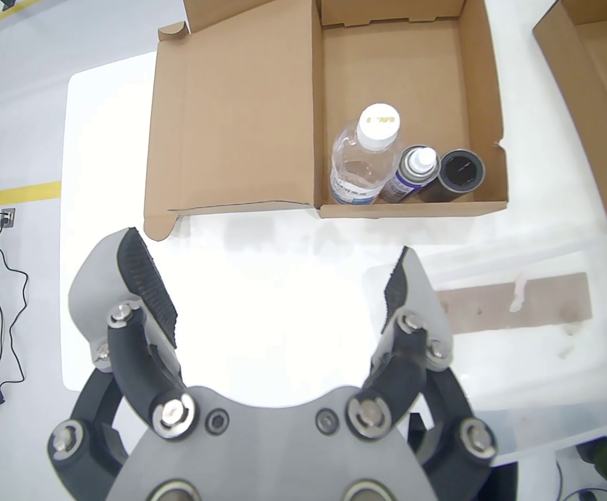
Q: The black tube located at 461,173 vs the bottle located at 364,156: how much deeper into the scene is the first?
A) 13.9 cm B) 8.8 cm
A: B
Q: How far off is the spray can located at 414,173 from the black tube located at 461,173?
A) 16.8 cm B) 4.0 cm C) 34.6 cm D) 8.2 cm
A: D
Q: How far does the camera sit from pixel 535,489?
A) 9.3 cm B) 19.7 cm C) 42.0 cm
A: C
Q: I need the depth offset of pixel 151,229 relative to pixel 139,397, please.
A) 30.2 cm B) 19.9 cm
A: A
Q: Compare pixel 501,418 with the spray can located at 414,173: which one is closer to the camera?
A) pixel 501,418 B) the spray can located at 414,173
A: B
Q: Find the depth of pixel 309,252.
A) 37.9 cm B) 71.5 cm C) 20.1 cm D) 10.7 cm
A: A
